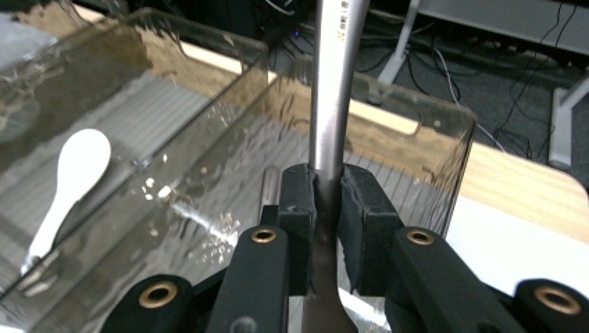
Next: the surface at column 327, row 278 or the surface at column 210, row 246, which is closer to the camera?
the surface at column 327, row 278
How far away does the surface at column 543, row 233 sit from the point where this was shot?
0.244 meters
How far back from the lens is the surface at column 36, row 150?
0.280 meters
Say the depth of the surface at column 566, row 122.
1.189 meters
